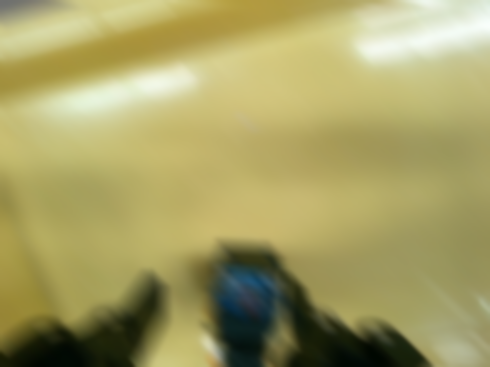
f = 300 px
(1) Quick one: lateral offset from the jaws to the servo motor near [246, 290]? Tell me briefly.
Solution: Close to 11 mm right.
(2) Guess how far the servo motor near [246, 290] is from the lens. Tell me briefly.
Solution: 151 mm, roughly.
